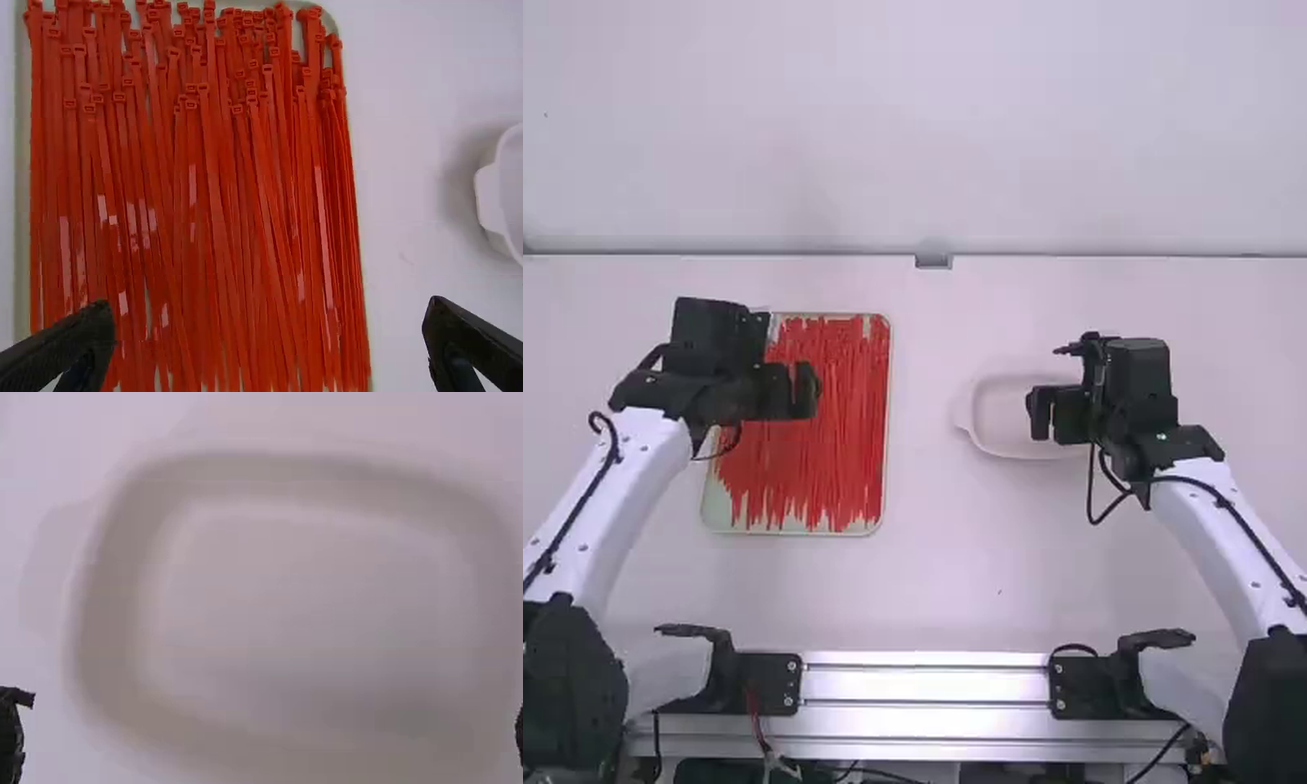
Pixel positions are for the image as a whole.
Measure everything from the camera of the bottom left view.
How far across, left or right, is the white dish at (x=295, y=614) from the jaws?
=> 11 mm right, more or less.
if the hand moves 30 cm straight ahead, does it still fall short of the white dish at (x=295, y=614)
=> no
